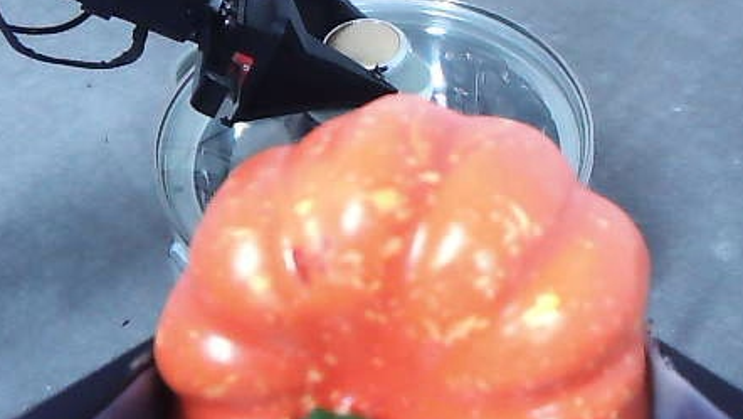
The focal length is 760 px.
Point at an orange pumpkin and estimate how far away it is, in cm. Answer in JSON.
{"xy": [409, 312], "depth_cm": 9.7}
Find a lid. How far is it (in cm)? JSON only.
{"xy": [518, 83], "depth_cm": 46.9}
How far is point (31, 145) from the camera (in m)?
0.620
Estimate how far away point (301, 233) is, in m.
0.099
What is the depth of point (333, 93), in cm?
36.5
